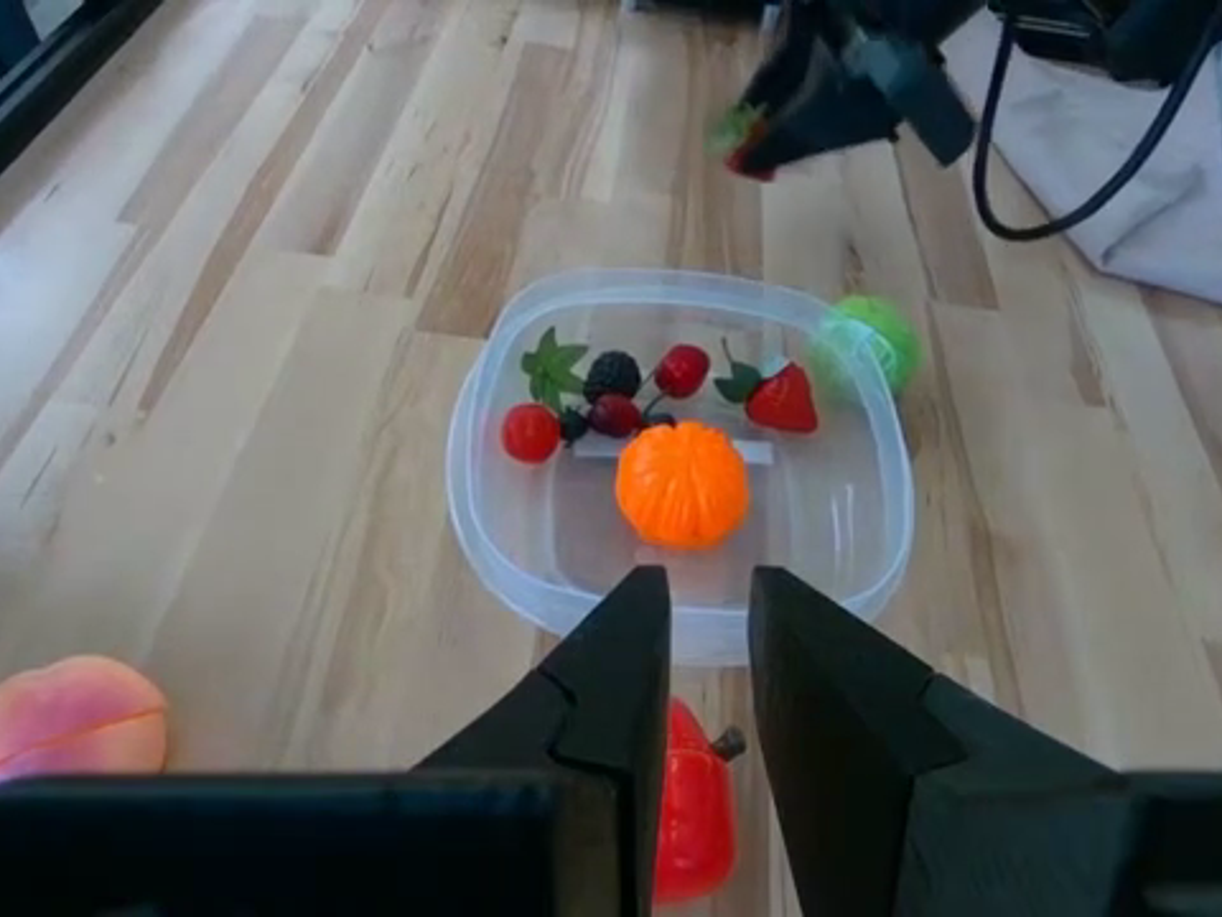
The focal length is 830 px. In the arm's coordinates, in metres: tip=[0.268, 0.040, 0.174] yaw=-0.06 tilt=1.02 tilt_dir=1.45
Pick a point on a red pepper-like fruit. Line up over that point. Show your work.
Red pepper-like fruit: at (696, 811)
Going straight down, the gripper lands at: (623, 904)
Error right in the image ≈ 0.019 m
Error up in the image ≈ 0.018 m
Image right, in the arm's axes = (cos(yaw), sin(yaw)) = (cos(-0.06), sin(-0.06)) = (0.998, -0.060)
Image up, in the arm's axes = (-sin(yaw), cos(yaw)) = (0.060, 0.998)
Move = error right × image right + error up × image up = 0.019 × (0.998, -0.060) + 0.018 × (0.060, 0.998) = (0.020, 0.017) m
Goal = tip + move = (0.268, 0.040) + (0.020, 0.017) = (0.288, 0.057) m
Length of the move = √(0.020² + 0.017²) = 0.026 m
Lined up before moving (within 0.02 m)? 0.026 ≥ 0.02, so no
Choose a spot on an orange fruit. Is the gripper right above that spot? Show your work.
Orange fruit: at (683, 475)
Going straight down, the gripper lands at: (623, 904)
Error right in the image ≈ 0.018 m
Error up in the image ≈ 0.138 m
Image right, in the arm's axes = (cos(yaw), sin(yaw)) = (cos(-0.06), sin(-0.06)) = (0.998, -0.060)
Image up, in the arm's axes = (-sin(yaw), cos(yaw)) = (0.060, 0.998)
Move = error right × image right + error up × image up = 0.018 × (0.998, -0.060) + 0.138 × (0.060, 0.998) = (0.026, 0.137) m
Goal = tip + move = (0.268, 0.040) + (0.026, 0.137) = (0.294, 0.177) m
Length of the move = √(0.026² + 0.137²) = 0.139 m
Lined up (within 0.02 m)? 0.139 ≥ 0.02, so no
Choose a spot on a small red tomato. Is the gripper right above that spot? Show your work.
Small red tomato: at (530, 434)
Going straight down, the gripper lands at: (623, 904)
Error right in the image ≈ -0.043 m
Error up in the image ≈ 0.171 m
Image right, in the arm's axes = (cos(yaw), sin(yaw)) = (cos(-0.06), sin(-0.06)) = (0.998, -0.060)
Image up, in the arm's axes = (-sin(yaw), cos(yaw)) = (0.060, 0.998)
Move = error right × image right + error up × image up = -0.043 × (0.998, -0.060) + 0.171 × (0.060, 0.998) = (-0.033, 0.173) m
Goal = tip + move = (0.268, 0.040) + (-0.033, 0.173) = (0.235, 0.213) m
Length of the move = √((-0.033)² + 0.173²) = 0.176 m
Lined up (within 0.02 m)? 0.176 ≥ 0.02, so no
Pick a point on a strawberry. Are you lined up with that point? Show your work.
Strawberry: at (775, 396)
Going straight down, the gripper lands at: (623, 904)
Error right in the image ≈ 0.060 m
Error up in the image ≈ 0.195 m
Image right, in the arm's axes = (cos(yaw), sin(yaw)) = (cos(-0.06), sin(-0.06)) = (0.998, -0.060)
Image up, in the arm's axes = (-sin(yaw), cos(yaw)) = (0.060, 0.998)
Move = error right × image right + error up × image up = 0.060 × (0.998, -0.060) + 0.195 × (0.060, 0.998) = (0.072, 0.191) m
Goal = tip + move = (0.268, 0.040) + (0.072, 0.191) = (0.340, 0.231) m
Length of the move = √(0.072² + 0.191²) = 0.204 m
Lined up (within 0.02 m)? 0.204 ≥ 0.02, so no
